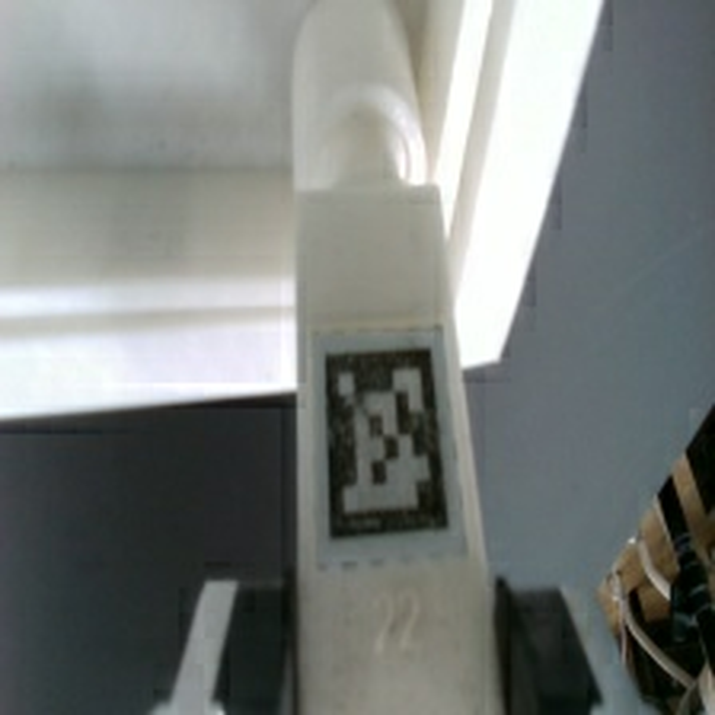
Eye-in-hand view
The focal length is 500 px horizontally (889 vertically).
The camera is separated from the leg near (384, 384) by 7.9 cm.
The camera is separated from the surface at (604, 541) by 32.0 cm.
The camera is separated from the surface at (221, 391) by 15.0 cm.
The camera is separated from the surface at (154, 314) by 13.4 cm.
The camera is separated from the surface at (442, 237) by 8.5 cm.
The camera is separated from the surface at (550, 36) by 11.0 cm.
